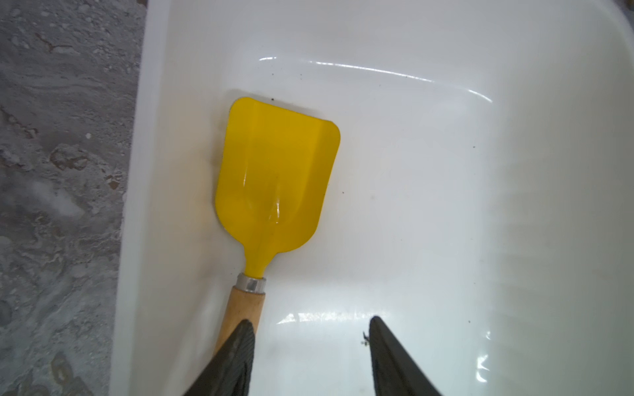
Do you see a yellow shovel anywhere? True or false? True
